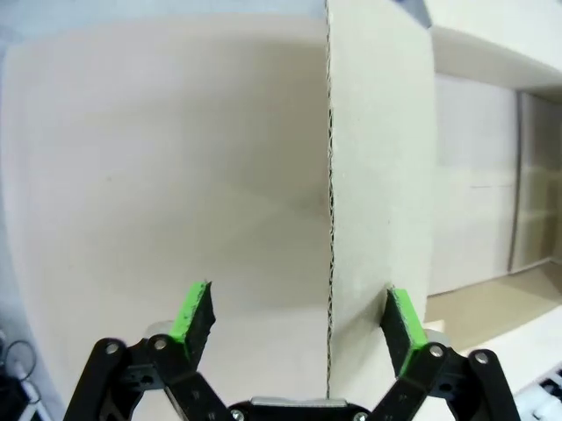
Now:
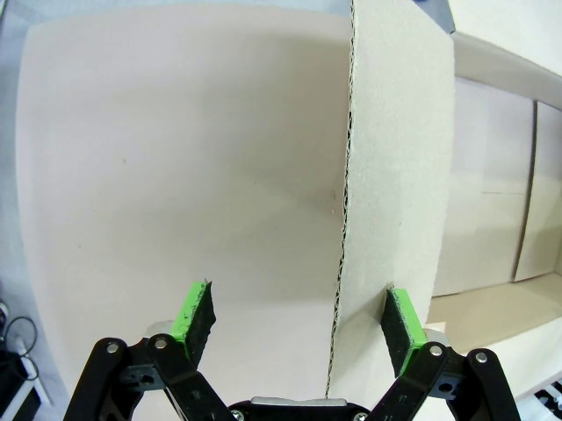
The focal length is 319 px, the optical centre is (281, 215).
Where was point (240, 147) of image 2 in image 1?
[225, 156]
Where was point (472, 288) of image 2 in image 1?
[469, 284]
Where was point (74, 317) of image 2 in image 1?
[68, 336]
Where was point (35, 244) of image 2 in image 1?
[26, 262]
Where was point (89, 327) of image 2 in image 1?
[84, 345]
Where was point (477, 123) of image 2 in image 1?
[460, 118]
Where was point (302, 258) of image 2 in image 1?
[294, 263]
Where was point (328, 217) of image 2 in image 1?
[318, 220]
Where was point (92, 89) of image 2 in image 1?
[77, 104]
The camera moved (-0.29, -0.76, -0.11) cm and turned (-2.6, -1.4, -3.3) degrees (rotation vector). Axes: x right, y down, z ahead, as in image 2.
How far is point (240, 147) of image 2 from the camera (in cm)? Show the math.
In image 1: (225, 156)
Lens distortion: small
Corrected for the turn = (225, 156) rotated by (2.6, 1.4, 3.3) degrees = (236, 138)
Disparity in y = 138 - 147 = -9 px, too small to triangulate
Estimated depth ≈ 27.0 cm
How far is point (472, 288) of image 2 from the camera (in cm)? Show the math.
In image 1: (469, 284)
Lens distortion: too large to triangulate
Estimated depth ≈ 33.9 cm
